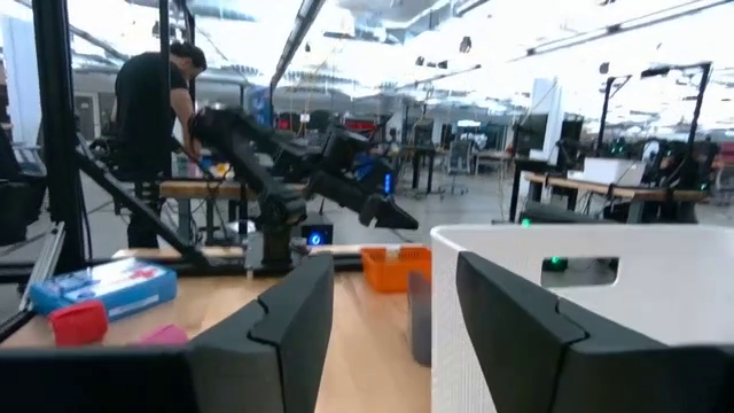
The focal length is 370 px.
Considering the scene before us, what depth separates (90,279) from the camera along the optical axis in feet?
1.845

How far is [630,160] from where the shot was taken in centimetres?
309.4

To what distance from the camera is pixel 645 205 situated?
2.970m

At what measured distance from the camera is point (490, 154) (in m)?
5.610

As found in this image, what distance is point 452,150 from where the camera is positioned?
5.619 meters

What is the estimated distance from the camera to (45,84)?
594mm

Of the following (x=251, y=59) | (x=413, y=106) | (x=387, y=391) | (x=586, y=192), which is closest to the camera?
(x=387, y=391)

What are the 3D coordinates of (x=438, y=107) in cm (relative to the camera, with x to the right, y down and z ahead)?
(107.7, -143.6, 550.9)

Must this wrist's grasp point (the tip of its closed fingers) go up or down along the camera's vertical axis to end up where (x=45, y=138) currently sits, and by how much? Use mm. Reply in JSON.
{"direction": "up", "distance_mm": 127}

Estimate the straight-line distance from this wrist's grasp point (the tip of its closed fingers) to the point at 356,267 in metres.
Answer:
0.697

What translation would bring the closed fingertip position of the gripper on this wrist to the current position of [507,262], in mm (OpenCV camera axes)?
(98, 26, 175)

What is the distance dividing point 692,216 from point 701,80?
1147 millimetres

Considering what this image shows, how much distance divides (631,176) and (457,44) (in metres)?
3.219

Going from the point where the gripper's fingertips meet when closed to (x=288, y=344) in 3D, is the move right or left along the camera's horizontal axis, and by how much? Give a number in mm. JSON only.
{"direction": "left", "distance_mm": 23}

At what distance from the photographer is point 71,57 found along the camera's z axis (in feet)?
2.036

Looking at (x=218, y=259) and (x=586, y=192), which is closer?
(x=218, y=259)

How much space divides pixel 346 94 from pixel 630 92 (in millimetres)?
3371

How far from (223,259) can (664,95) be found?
4276 mm

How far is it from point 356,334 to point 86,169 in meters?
0.536

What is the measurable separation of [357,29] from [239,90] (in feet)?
6.018

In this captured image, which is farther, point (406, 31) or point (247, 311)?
point (406, 31)

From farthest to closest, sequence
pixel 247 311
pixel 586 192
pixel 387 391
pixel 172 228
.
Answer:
1. pixel 586 192
2. pixel 172 228
3. pixel 387 391
4. pixel 247 311

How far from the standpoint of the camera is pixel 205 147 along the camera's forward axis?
0.801 m

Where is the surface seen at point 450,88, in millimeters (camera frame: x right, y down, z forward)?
(1239, -1697, 5465)

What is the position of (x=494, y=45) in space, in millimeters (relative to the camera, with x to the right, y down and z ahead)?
(1850, -2280, 5311)

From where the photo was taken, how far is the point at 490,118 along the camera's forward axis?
18.282ft

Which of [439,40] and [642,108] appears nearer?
[642,108]
